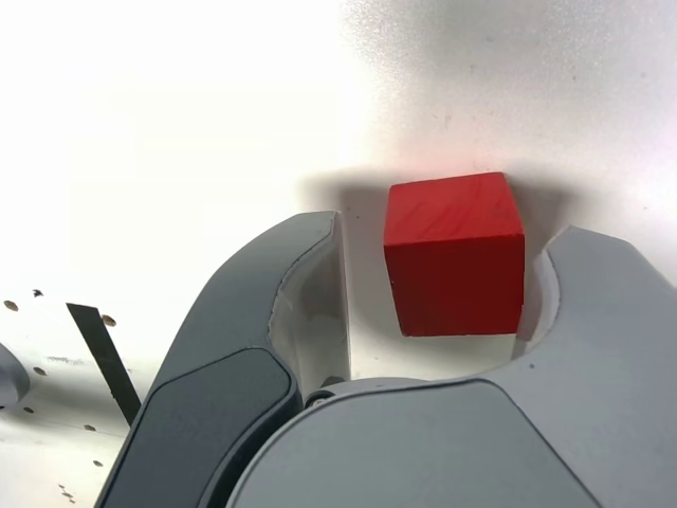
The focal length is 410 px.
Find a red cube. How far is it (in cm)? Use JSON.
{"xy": [455, 233], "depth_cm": 11.8}
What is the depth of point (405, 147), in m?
0.146
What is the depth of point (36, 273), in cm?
22.4
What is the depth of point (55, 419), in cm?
32.9
